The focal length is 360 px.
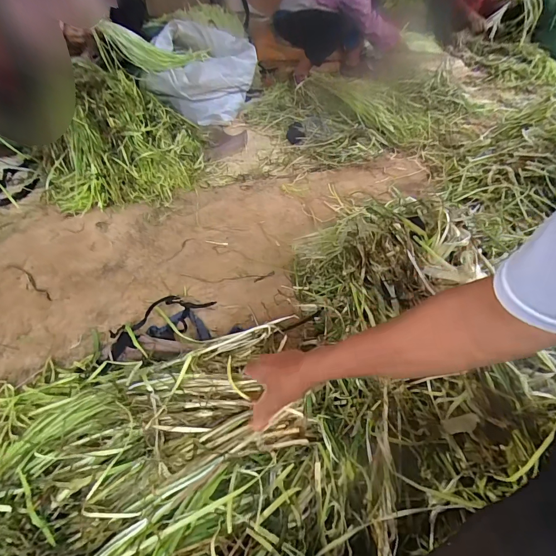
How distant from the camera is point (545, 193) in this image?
1128 mm

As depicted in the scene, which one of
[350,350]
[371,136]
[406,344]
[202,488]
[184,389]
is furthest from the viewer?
[371,136]

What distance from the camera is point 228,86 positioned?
5.294 feet

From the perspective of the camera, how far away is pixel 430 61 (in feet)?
7.596

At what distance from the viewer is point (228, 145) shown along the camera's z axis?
143.5 centimetres

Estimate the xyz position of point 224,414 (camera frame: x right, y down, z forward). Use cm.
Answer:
(-8.5, 21.6, 57.2)

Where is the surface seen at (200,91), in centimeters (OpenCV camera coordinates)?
(-32.7, -78.9, 153.4)

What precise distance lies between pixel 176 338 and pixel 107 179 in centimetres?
63.9

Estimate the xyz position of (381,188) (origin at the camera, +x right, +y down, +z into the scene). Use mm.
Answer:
(392, -341, 1375)

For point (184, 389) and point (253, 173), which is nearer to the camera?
point (184, 389)

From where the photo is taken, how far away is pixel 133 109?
118.5 centimetres

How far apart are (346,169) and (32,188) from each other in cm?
111.6

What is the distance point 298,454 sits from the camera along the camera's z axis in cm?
56.9

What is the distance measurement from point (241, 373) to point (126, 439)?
194 millimetres

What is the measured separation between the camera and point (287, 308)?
881 mm

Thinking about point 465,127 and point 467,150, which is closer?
point 467,150

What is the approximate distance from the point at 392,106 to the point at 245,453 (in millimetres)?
1733

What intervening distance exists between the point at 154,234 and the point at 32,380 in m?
0.505

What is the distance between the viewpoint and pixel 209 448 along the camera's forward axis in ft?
1.708

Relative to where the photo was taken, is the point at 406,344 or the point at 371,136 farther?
the point at 371,136

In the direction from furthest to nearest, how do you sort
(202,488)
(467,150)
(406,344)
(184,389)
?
1. (467,150)
2. (184,389)
3. (202,488)
4. (406,344)

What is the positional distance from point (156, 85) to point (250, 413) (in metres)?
1.455

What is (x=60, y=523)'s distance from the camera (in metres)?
0.482
